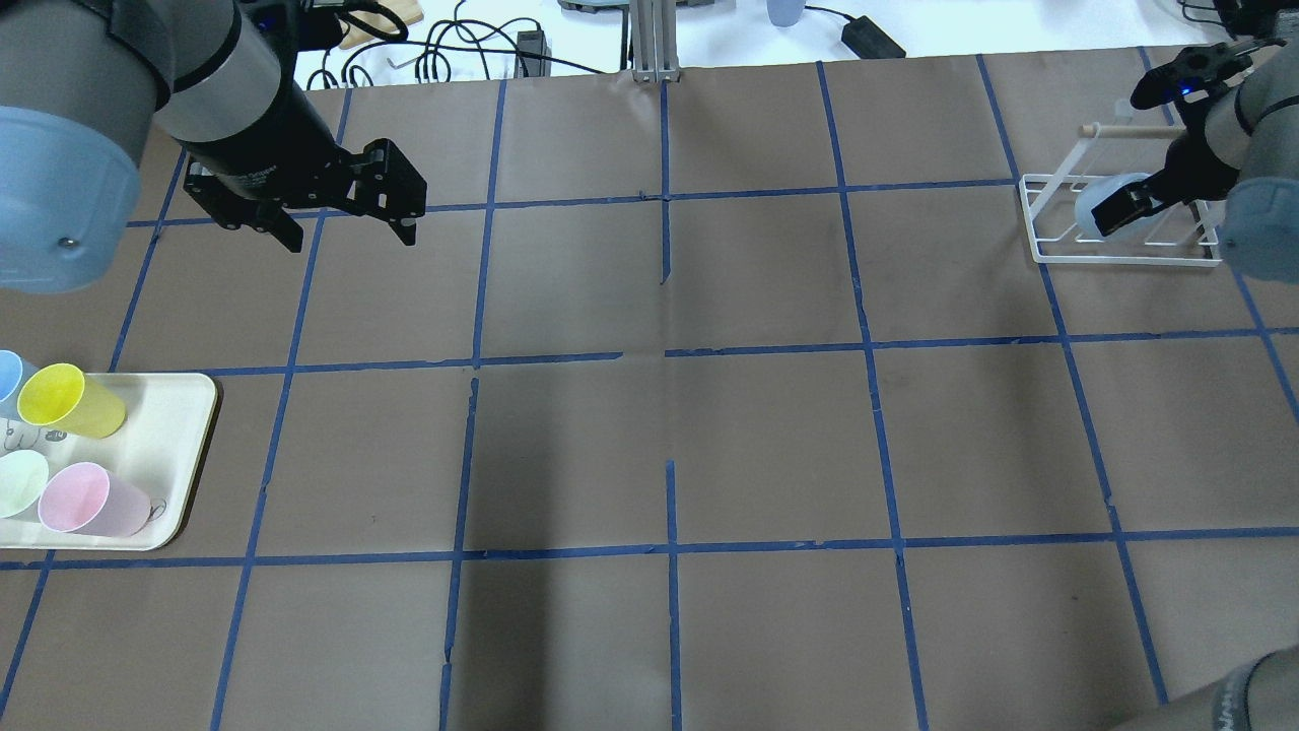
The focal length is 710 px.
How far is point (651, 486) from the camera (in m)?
0.82
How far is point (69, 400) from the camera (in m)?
0.85
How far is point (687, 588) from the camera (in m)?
0.77
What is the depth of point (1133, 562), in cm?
75.5
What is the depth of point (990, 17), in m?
1.20
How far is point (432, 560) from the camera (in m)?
0.80
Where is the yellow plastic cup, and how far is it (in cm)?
(61, 397), 85.8 cm
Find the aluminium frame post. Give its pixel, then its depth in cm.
(655, 27), 97.6 cm
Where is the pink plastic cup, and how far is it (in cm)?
(84, 497), 80.0 cm
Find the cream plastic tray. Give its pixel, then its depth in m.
(160, 440), 0.869 m
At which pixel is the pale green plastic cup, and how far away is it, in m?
(24, 475), 0.809 m
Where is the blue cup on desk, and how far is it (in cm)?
(784, 13), 119.1 cm
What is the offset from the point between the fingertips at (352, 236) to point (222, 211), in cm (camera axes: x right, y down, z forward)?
-6.5, -0.6, -6.4
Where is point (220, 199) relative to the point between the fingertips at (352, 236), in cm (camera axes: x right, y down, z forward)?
-6.1, -1.2, -7.1
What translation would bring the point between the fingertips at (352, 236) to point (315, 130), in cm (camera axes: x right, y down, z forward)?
3.1, -4.2, -12.8
